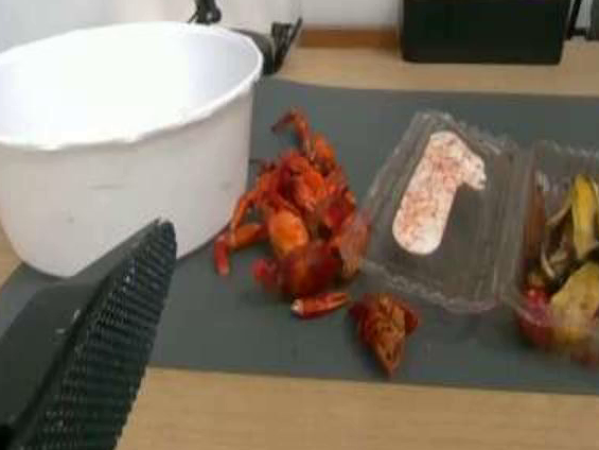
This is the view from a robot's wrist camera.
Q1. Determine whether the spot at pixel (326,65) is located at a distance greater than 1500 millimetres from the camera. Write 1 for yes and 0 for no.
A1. 0

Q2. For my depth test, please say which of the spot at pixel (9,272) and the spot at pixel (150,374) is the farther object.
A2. spot at pixel (9,272)

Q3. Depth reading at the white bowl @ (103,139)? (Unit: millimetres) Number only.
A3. 316

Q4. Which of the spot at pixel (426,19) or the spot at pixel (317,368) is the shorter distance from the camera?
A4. spot at pixel (317,368)

